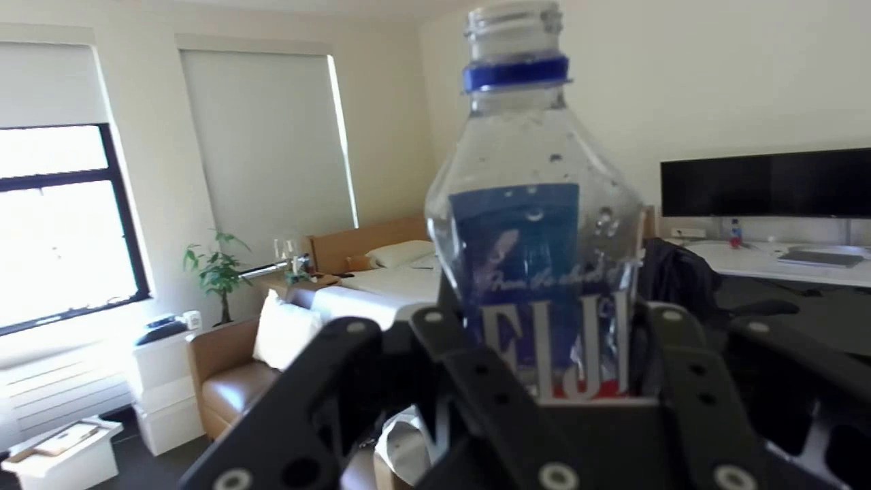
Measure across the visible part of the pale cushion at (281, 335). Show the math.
Actual span ≈ 37.7 cm
Edges: (266, 364), (297, 306)
Apparent span = sqrt((297 - 266)^2 + (364 - 306)^2) = 66 px
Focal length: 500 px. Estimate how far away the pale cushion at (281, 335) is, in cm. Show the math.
Depth = focal length * actual span / apparent span = 500 * 37.7 / 66 = 285.6 cm
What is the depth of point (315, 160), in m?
4.150
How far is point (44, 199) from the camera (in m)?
3.081
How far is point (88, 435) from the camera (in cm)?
262.0
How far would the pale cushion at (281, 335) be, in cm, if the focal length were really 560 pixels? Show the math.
Depth = focal length * actual span / apparent span = 560 * 37.7 / 66 = 319.9 cm
